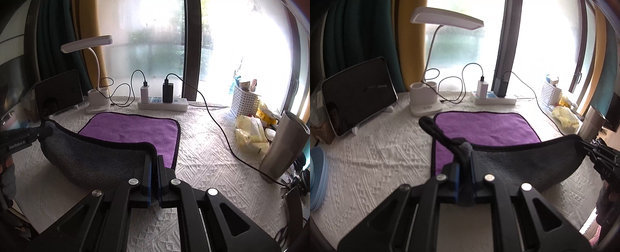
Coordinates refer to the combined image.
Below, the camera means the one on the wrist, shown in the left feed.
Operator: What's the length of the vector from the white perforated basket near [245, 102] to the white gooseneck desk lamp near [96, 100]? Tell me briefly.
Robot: 57.9cm or so.
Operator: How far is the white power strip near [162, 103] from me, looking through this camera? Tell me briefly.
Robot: About 43.0cm.
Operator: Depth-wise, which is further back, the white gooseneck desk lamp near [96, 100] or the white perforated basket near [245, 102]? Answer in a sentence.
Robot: I think the white gooseneck desk lamp.
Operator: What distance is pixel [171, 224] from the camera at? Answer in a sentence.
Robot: That's 13.7cm.
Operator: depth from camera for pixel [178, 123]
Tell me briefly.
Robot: Maybe 35.4cm.
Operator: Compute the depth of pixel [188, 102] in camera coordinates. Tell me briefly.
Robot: Depth: 49.1cm.
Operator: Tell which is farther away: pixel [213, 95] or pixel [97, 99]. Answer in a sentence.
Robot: Pixel [213, 95] is farther.
